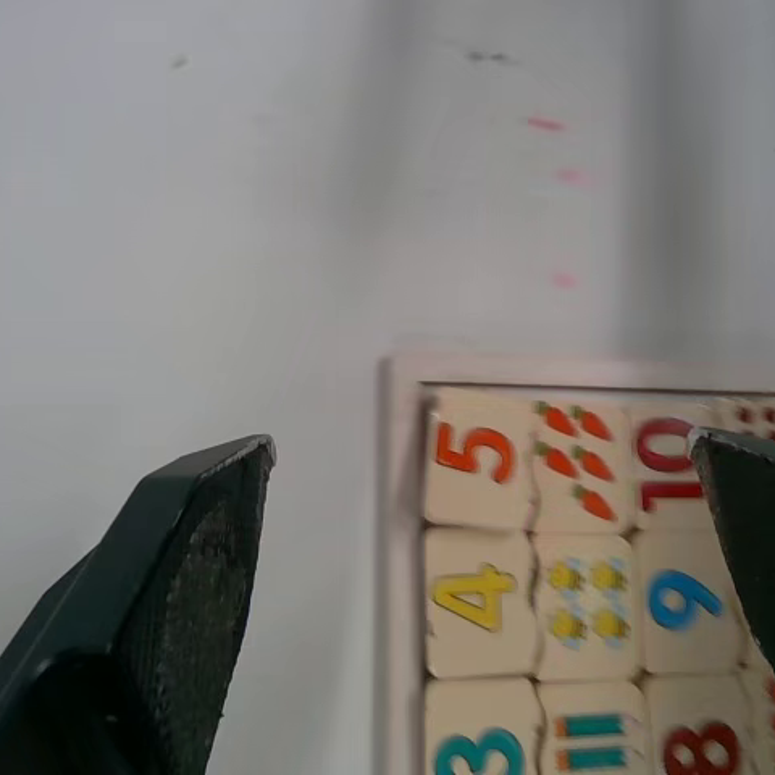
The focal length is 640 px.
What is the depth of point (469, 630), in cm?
15.5
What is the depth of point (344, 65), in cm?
19.6
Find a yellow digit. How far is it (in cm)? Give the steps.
Location: (451, 590)
Edges: (461, 617), (488, 563)
Apparent size = sqrt((488 - 461)^2 + (617 - 563)^2) = 60 px
Physical size: about 1.4 cm
Distance from the camera = focal length * physical size / apparent size = 640 * 1.4 / 60 = 14.9 cm
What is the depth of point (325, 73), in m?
0.19
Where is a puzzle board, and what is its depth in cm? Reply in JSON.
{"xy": [565, 633], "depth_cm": 15.9}
